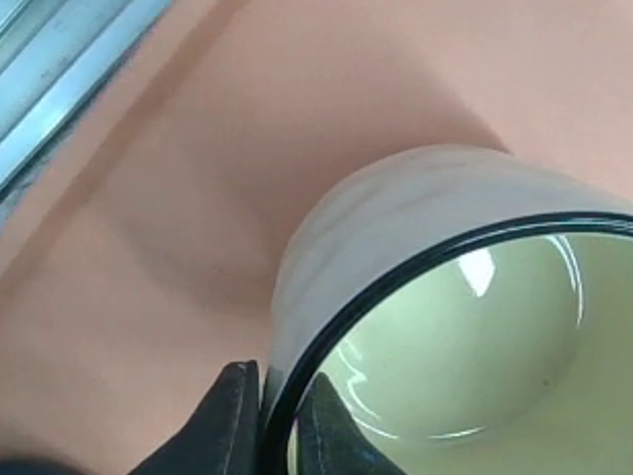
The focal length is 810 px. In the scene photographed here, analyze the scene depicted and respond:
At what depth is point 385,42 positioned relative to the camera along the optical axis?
20.8 cm

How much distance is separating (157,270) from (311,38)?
7.4 centimetres

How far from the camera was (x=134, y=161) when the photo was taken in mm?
213

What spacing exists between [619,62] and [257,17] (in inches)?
3.63

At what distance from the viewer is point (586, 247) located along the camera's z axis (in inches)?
7.35

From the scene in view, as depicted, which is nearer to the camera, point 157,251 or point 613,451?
point 613,451

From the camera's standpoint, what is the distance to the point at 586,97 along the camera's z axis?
211mm

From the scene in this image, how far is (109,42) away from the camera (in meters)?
0.243

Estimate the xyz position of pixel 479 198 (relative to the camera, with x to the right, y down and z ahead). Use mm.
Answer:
(27, -6, 136)

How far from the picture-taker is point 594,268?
0.186 m

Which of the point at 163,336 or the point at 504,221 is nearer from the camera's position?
the point at 504,221

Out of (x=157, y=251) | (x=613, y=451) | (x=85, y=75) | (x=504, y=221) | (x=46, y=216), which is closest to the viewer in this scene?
(x=504, y=221)

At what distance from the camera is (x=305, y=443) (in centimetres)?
11.0

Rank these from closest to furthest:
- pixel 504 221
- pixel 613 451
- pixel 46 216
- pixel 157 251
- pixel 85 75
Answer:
pixel 504 221 → pixel 613 451 → pixel 46 216 → pixel 157 251 → pixel 85 75

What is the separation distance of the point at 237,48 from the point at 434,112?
5.3 cm

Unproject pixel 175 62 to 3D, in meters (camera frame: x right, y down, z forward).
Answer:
(-0.034, -0.041, 0.193)

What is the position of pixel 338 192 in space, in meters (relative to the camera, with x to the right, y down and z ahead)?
(0.005, -0.011, 0.208)

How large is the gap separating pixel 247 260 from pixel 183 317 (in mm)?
25

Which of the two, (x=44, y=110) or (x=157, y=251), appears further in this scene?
(x=44, y=110)

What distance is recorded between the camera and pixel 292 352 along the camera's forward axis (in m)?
0.124

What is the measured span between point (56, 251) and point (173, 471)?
14.1 cm

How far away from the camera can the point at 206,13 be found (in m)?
0.187
